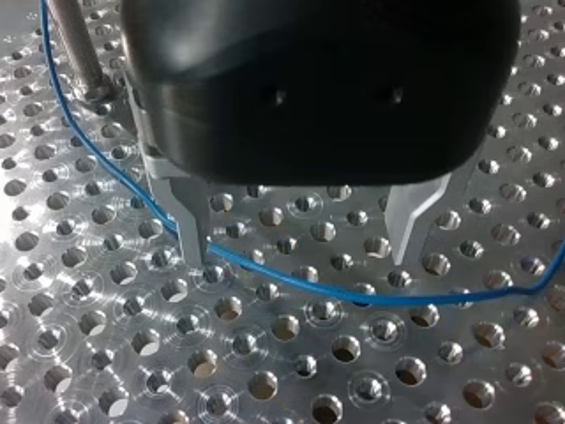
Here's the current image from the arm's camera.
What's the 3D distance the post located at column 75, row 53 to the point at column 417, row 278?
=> 16.3 cm.
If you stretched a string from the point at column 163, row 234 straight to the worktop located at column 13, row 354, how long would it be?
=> 6.3 cm.
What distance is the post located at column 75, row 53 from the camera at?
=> 22.2 cm.
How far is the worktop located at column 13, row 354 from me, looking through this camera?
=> 16.9 cm.
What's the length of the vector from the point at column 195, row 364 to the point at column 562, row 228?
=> 13.5 cm.
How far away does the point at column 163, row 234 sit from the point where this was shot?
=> 19.6 cm.
